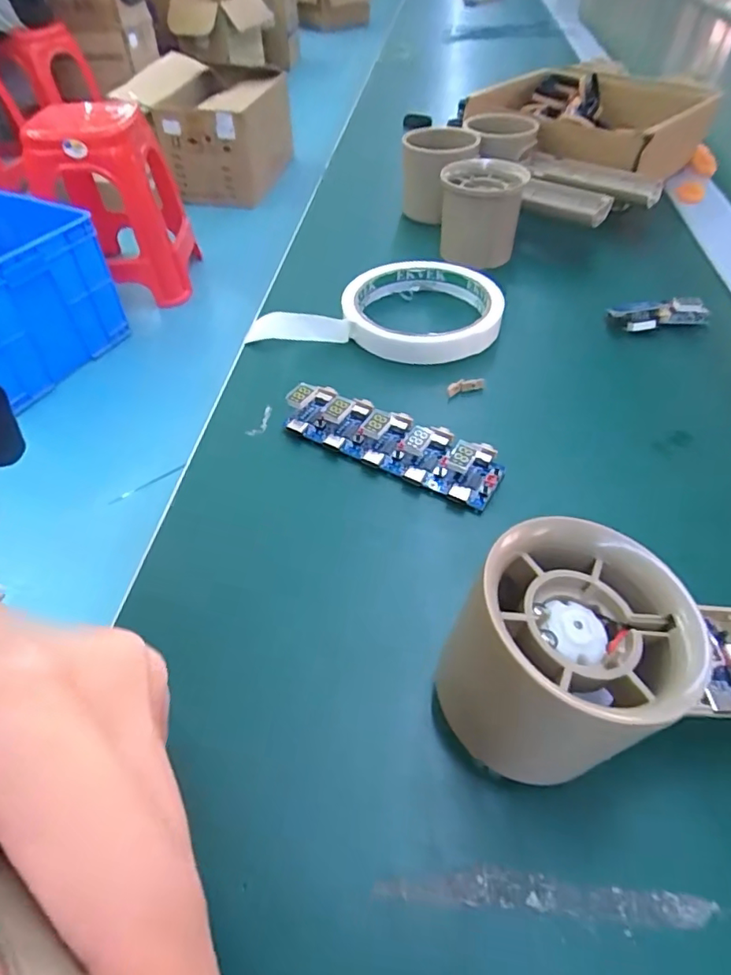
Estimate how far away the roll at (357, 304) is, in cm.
32.8
